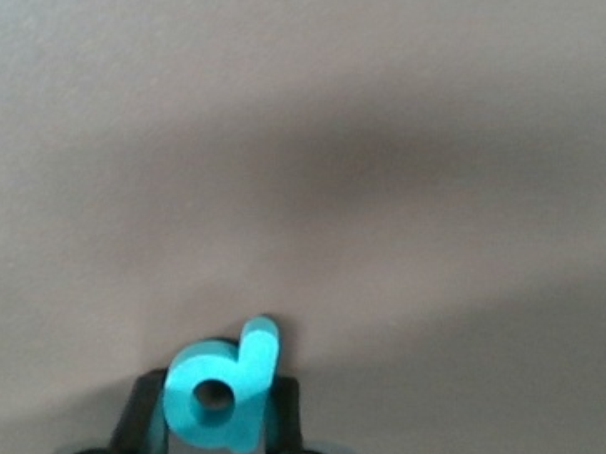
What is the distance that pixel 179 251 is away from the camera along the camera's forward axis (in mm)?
154

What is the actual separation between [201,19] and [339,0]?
0.031m

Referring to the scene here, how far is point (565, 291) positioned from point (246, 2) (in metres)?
0.104

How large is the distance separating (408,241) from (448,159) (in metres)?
0.022

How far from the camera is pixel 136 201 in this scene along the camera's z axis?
150 mm

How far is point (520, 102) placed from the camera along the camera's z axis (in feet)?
0.497

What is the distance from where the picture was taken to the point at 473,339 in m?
0.165

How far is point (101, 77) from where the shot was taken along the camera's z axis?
0.143m

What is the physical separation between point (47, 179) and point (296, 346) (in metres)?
0.072

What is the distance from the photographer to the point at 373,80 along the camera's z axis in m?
0.148

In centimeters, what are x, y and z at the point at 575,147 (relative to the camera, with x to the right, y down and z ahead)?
(6.4, -1.9, 15.5)

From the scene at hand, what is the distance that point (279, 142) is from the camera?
14.9 centimetres

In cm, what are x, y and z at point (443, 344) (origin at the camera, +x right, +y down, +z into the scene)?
(3.4, 2.9, 16.5)

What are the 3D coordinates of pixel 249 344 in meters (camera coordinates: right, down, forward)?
(-0.012, 0.026, 0.145)

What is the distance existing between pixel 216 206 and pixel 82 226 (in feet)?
0.105

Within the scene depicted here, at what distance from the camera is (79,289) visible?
0.507 feet

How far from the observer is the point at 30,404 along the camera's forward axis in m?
0.161

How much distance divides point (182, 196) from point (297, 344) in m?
0.046
